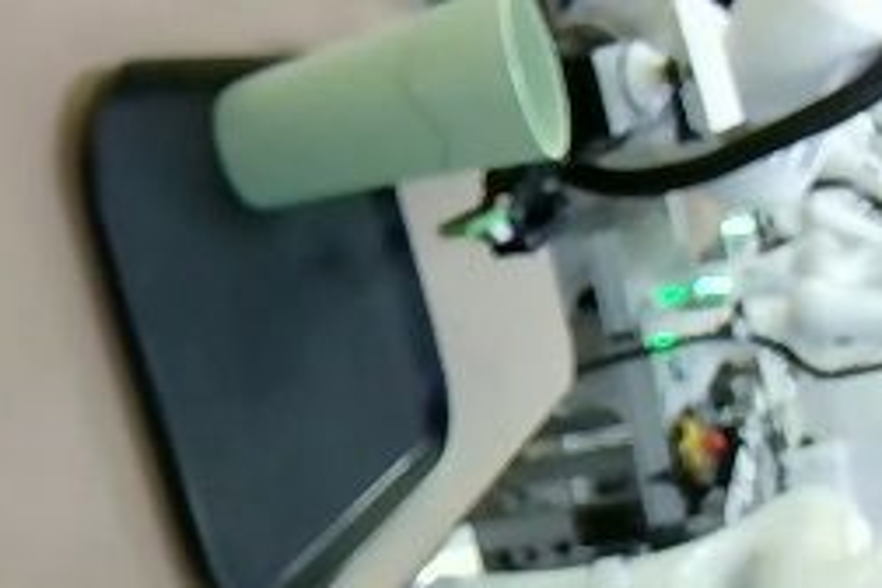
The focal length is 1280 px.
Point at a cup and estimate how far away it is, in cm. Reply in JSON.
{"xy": [460, 85], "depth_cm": 55.2}
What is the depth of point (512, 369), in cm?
101.2
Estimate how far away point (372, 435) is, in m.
0.724
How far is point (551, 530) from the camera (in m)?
2.690
